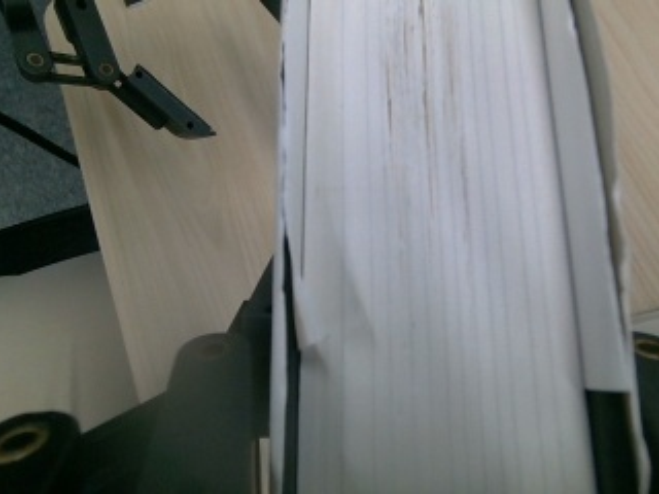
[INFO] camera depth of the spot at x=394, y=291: 7 centimetres
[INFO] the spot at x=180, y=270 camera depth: 28 centimetres
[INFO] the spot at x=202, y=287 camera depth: 27 centimetres
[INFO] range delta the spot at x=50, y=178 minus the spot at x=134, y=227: 80 centimetres
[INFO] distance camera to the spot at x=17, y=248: 48 centimetres
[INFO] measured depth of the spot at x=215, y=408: 6 centimetres
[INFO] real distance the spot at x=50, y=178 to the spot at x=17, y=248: 71 centimetres
